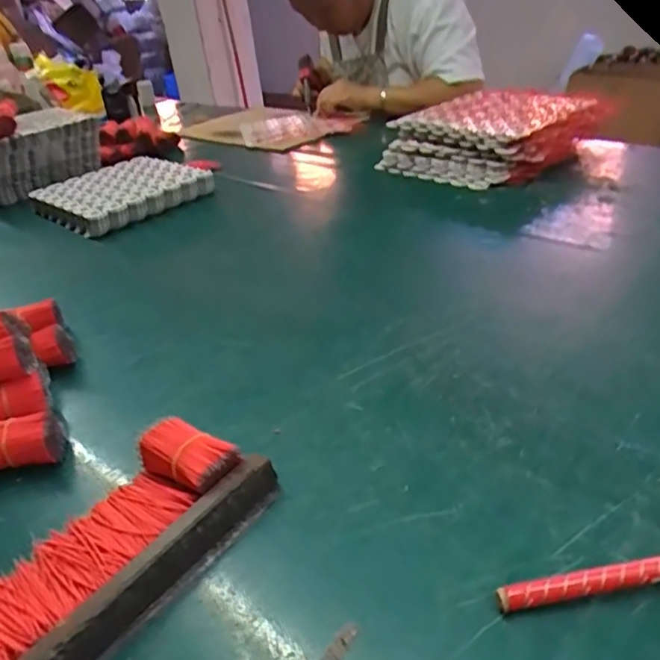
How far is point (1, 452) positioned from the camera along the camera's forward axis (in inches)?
16.07

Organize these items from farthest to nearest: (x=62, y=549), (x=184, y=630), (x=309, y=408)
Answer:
(x=309, y=408) → (x=62, y=549) → (x=184, y=630)

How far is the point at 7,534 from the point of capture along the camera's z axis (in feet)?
1.186

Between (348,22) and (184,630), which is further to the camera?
(348,22)

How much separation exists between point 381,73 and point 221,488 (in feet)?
3.696

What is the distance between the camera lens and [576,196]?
0.737 metres

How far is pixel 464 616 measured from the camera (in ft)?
0.946

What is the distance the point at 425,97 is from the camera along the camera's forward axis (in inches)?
47.57

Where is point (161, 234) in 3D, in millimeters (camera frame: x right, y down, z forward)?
(-237, -134, 809)

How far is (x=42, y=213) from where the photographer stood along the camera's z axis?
3.025 ft

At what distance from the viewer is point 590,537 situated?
0.318 m

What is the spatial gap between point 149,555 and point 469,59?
114.2cm

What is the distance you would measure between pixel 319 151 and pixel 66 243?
0.725 m

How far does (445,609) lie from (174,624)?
141 mm

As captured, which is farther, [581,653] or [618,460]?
[618,460]

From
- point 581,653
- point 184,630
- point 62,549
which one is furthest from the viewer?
point 62,549

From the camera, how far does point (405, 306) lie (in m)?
0.555

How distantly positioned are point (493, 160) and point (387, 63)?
1.828 feet

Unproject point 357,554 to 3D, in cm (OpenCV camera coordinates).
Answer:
(1.6, 12.7, 32.5)

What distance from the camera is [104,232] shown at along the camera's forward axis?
0.826 m

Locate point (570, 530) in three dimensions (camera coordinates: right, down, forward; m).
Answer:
(0.135, 0.113, 0.323)

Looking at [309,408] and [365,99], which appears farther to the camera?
[365,99]

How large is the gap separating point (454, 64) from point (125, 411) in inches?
38.10
